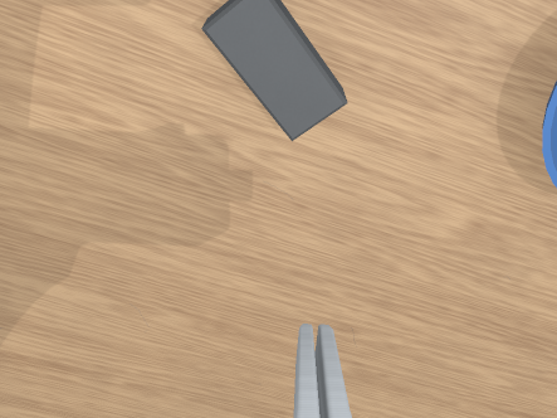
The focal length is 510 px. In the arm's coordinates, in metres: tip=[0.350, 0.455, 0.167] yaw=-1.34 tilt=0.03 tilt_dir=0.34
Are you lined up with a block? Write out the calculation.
Block: at (274, 58)
Spot straight below the gripper: (295, 102)
Gap right in the image: about -0.008 m
Gap up in the image: about 0.016 m
Image right, in the arm's axes = (cos(yaw), sin(yaw)) = (cos(-1.34), sin(-1.34)) = (0.229, -0.973)
Image up, in the arm's axes = (-sin(yaw), cos(yaw)) = (0.973, 0.229)
Move = gap right * image right + gap up * image up = -0.008 * (0.229, -0.973) + 0.016 * (0.973, 0.229) = (0.014, 0.011) m
Goal = tip + move = (0.350, 0.455) + (0.014, 0.011) = (0.364, 0.466) m
Distance to move = sqrt(0.014^2 + 0.011^2) = 0.018 m
Lined up (within 0.02 m)? 0.018 < 0.02, so yes
